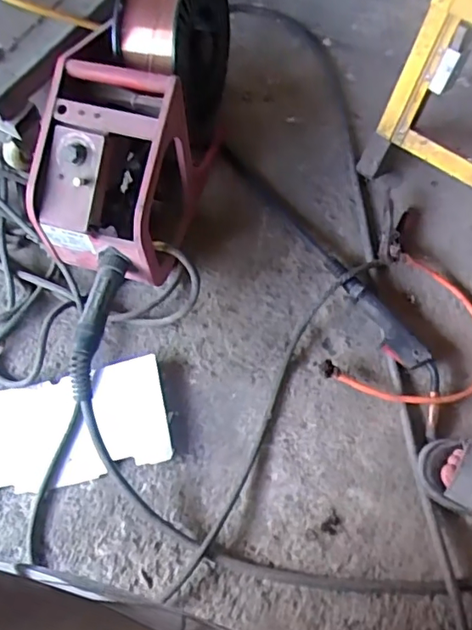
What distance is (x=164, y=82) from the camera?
0.79 meters

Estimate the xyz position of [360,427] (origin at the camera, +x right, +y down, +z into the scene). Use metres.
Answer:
(0.201, 0.182, 0.909)

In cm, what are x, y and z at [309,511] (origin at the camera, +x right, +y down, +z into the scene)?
(11.1, 29.7, 85.5)

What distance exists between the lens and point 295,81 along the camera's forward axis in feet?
3.97

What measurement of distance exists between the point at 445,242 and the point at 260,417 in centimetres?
49.4

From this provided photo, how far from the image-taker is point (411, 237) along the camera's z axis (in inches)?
40.26

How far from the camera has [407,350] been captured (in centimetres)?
91.1

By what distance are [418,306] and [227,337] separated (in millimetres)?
345

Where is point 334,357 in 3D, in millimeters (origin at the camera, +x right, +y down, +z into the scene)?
(171, 72, 968)

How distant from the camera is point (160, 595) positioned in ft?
2.63

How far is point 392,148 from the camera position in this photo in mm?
1006

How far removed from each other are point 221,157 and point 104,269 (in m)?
0.39

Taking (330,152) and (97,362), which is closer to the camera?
(97,362)

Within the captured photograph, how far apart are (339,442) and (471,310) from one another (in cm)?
34.0

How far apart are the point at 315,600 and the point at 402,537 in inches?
6.20

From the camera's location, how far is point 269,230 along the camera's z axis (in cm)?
106.8

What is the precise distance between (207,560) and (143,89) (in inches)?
27.39

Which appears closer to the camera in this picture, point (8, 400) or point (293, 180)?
point (8, 400)

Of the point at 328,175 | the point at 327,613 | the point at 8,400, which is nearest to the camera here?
the point at 327,613

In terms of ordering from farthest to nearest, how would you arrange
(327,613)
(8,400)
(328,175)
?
(328,175) → (8,400) → (327,613)

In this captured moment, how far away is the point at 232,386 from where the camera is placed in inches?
37.14

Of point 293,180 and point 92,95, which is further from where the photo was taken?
point 293,180

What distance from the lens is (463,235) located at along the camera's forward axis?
1.07m
